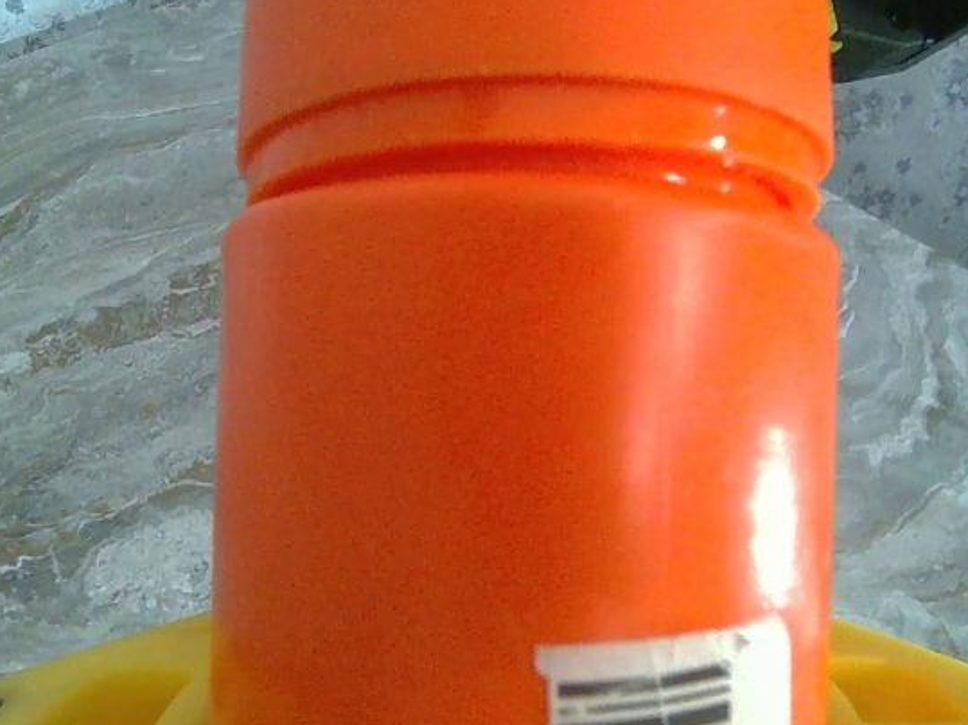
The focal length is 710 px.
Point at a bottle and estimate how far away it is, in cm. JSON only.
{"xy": [527, 384], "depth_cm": 4.7}
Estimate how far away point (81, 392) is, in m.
0.314
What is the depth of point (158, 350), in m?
0.336
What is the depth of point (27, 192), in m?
0.375
